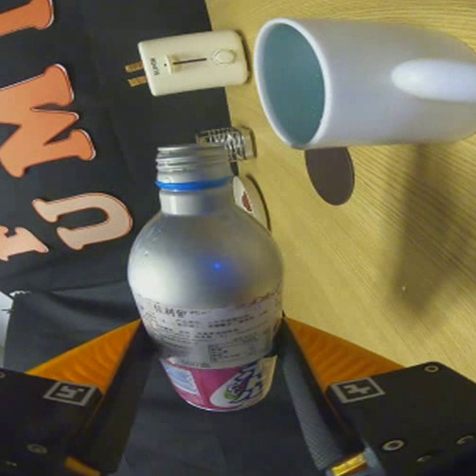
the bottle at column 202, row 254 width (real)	56 mm.
